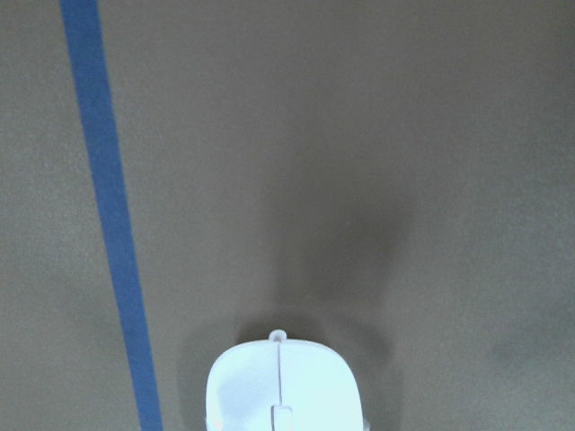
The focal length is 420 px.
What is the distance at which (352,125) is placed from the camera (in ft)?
0.410

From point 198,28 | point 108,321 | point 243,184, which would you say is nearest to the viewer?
point 198,28

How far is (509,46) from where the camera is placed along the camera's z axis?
113 millimetres

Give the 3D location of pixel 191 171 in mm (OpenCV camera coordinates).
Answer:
(-31, -15, 134)

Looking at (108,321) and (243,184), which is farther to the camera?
(108,321)

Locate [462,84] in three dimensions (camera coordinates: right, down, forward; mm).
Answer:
(50, -38, 118)

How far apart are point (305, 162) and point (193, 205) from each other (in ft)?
0.132

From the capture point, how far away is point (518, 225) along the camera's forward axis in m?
0.137

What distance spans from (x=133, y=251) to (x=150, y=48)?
70 mm

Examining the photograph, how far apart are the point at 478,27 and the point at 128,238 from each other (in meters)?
0.127

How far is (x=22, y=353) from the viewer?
0.175 meters

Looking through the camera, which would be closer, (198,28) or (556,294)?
(198,28)

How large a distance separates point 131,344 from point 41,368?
4.5 cm

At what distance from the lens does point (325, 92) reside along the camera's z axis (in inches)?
4.76

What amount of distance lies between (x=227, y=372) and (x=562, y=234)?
123mm

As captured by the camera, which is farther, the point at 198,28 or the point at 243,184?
the point at 243,184

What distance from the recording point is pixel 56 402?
0.617ft

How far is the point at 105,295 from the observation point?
0.159 metres

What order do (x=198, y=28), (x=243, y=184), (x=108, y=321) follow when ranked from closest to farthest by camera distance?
(x=198, y=28), (x=243, y=184), (x=108, y=321)

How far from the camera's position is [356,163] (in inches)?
5.13

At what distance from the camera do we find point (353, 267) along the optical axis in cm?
14.8

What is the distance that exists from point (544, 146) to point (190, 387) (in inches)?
6.35

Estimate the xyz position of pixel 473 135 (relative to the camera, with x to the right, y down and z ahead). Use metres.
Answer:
(0.055, -0.025, 0.125)
